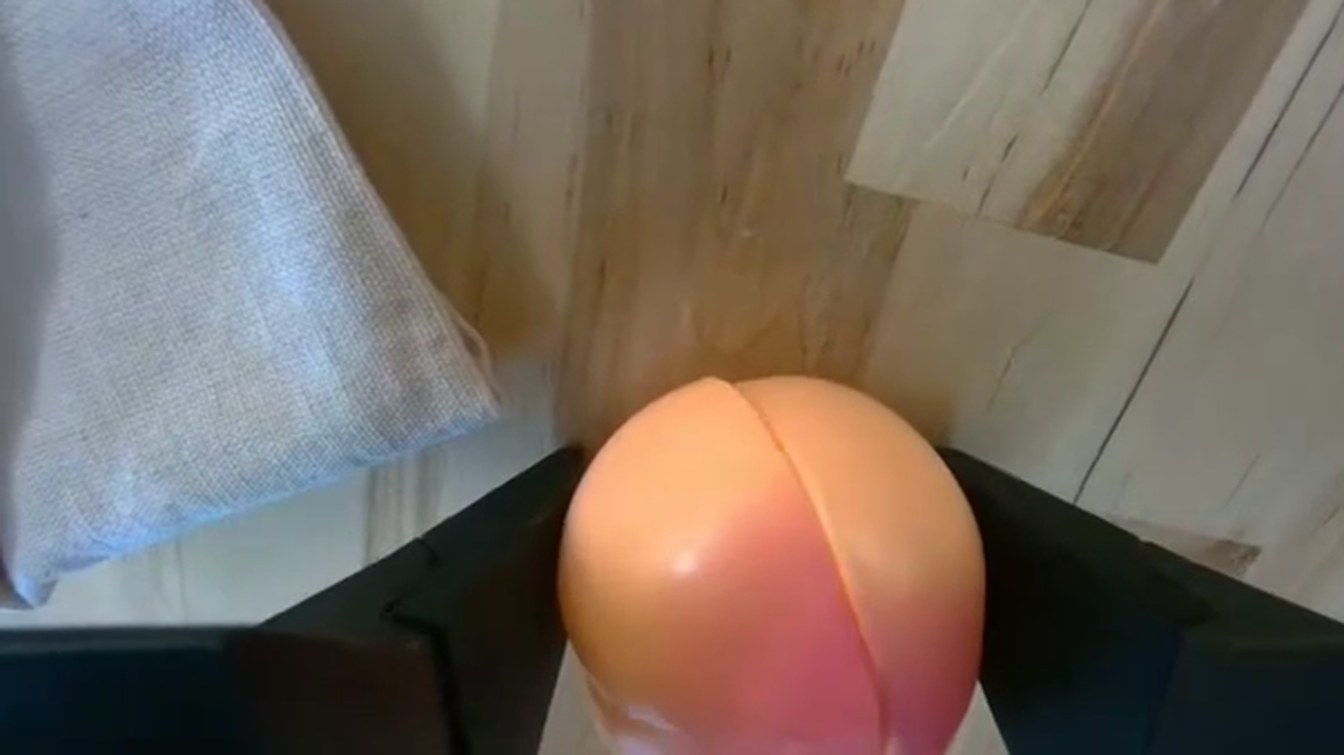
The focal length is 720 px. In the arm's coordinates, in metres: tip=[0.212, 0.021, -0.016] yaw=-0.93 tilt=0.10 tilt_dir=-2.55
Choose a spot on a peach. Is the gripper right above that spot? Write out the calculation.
Peach: at (767, 566)
Going straight down, the gripper lands at: (772, 489)
Offset right in the picture: about -0.004 m
Offset up in the picture: about 0.015 m, ignoring height (the point only appears below the landing spot because of the viewpoint)
Picture right, in the arm's axes = (cos(yaw), sin(yaw)) = (cos(-0.93), sin(-0.93)) = (0.598, -0.802)
Picture up, in the arm's axes = (-sin(yaw), cos(yaw)) = (0.802, 0.598)
Move = offset right * picture right + offset up * picture up = -0.004 * (0.598, -0.802) + 0.015 * (0.802, 0.598) = (0.010, 0.012) m
Goal = tip + move = (0.212, 0.021) + (0.010, 0.012) = (0.222, 0.033) m
Distance to move = sqrt(0.010^2 + 0.012^2) = 0.016 m
Lined up (within 0.02 m)? 0.016 < 0.02, so yes
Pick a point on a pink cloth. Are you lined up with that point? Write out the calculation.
Pink cloth: at (188, 266)
Going straight down, the gripper lands at: (772, 489)
Offset right in the picture: about -0.074 m
Offset up in the picture: about 0.038 m
Picture right, in the arm's axes = (cos(yaw), sin(yaw)) = (cos(-0.93), sin(-0.93)) = (0.598, -0.802)
Picture up, in the arm's axes = (-sin(yaw), cos(yaw)) = (0.802, 0.598)
Move = offset right * picture right + offset up * picture up = -0.074 * (0.598, -0.802) + 0.038 * (0.802, 0.598) = (-0.014, 0.082) m
Goal = tip + move = (0.212, 0.021) + (-0.014, 0.082) = (0.198, 0.103) m
Distance to move = sqrt((-0.014)^2 + 0.082^2) = 0.083 m
Lined up (within 0.02 m)? 0.083 >= 0.02, so no
